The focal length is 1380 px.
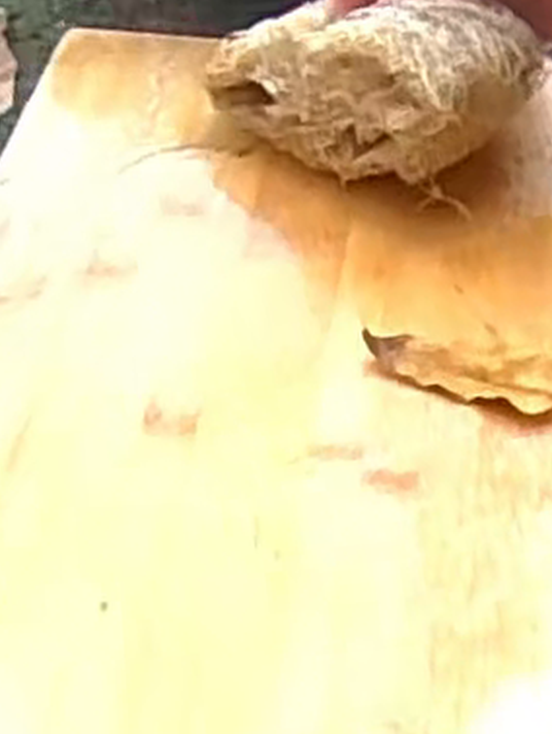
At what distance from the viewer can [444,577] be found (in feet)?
1.408

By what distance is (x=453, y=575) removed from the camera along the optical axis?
1.407ft

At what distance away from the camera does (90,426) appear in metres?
0.475

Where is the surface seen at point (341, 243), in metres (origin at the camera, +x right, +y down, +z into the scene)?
(0.025, -0.048, 0.531)

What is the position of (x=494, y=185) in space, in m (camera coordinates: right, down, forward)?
(0.089, -0.074, 0.552)

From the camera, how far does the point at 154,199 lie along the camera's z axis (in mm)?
546

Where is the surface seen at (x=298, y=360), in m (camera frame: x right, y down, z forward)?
(0.008, -0.003, 0.490)

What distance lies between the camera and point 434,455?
0.460 metres

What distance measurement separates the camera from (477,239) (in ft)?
1.732

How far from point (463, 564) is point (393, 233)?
0.484 feet

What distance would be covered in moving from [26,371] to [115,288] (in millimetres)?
50

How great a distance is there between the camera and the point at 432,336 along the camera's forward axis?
1.609ft

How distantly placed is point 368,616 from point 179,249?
174 mm

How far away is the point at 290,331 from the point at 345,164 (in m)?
0.075

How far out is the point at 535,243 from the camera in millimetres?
532

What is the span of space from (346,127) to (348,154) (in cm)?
1.2

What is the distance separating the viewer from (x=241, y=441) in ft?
1.538
